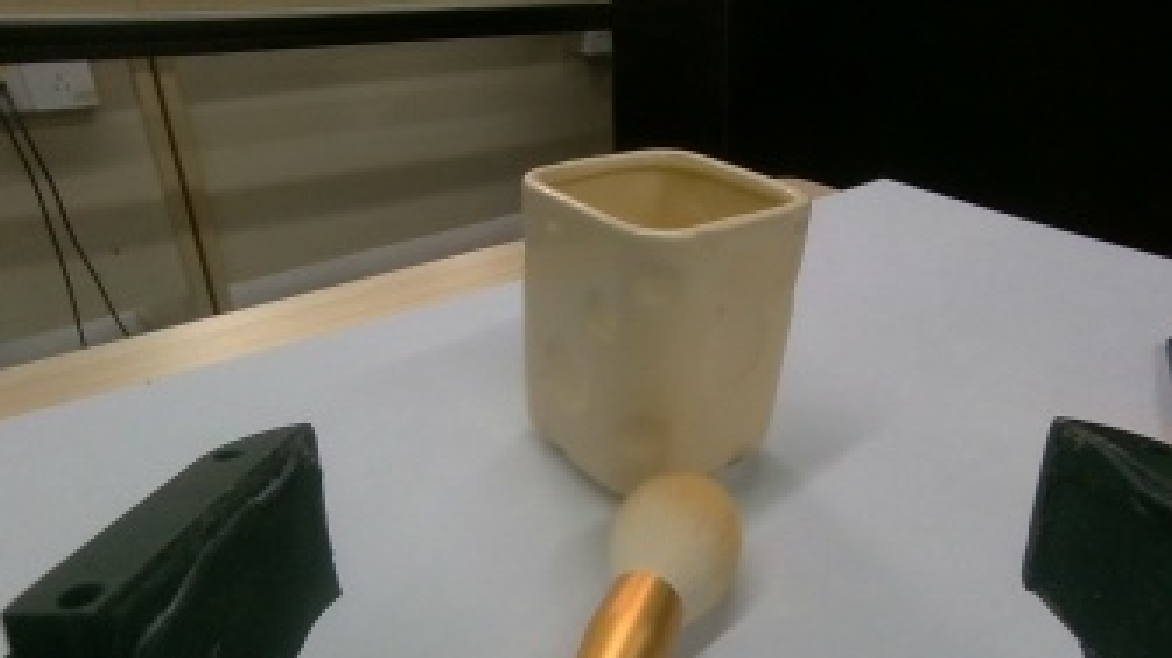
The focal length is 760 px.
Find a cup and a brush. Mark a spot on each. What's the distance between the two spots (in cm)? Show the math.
Cup: at (666, 236), depth ≈ 22.5 cm
Brush: at (676, 530), depth ≈ 22.6 cm
Difference across the image ≈ 8.7 cm
Depth difference = 22.6 − 22.5 = 0.1 cm
Straight-line distance = √(difference across the image² + depth difference²) = √(8.7² + 0.1²) = 8.7 cm
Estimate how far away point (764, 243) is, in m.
0.248
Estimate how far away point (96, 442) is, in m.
0.305
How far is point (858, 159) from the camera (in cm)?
122.3
